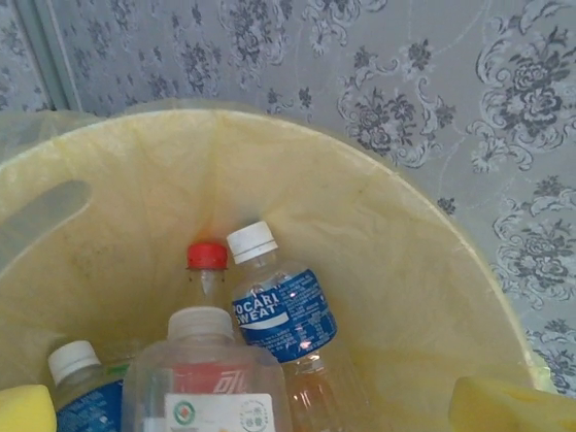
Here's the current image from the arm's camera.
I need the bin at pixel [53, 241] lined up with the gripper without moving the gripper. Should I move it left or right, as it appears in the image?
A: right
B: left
A: right
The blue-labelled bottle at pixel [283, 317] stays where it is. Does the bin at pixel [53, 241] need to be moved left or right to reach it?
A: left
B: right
B: right
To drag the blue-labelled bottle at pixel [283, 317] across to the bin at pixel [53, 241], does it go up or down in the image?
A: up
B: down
A: up
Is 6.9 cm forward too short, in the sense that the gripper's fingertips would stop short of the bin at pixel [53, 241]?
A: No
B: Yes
B: Yes
